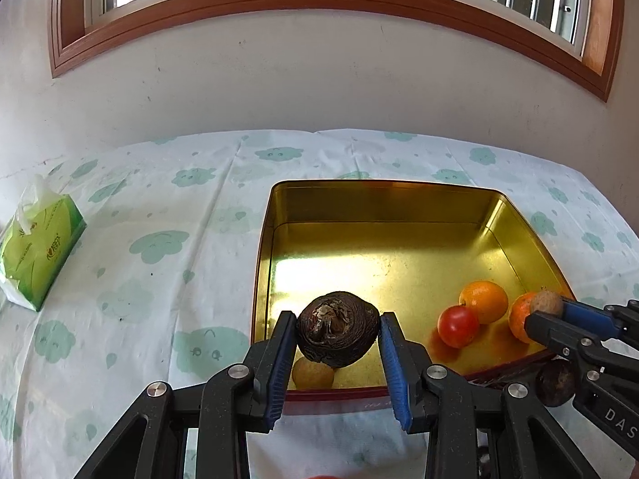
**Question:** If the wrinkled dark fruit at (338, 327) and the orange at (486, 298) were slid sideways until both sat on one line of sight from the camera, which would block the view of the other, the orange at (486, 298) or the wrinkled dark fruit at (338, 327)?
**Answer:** The wrinkled dark fruit

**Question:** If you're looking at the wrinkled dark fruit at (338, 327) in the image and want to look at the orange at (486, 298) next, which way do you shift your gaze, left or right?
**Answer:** Right

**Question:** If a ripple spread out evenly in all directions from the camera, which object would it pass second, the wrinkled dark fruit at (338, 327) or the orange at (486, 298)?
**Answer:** The orange

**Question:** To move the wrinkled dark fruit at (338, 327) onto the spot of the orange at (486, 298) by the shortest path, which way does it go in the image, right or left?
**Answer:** Right

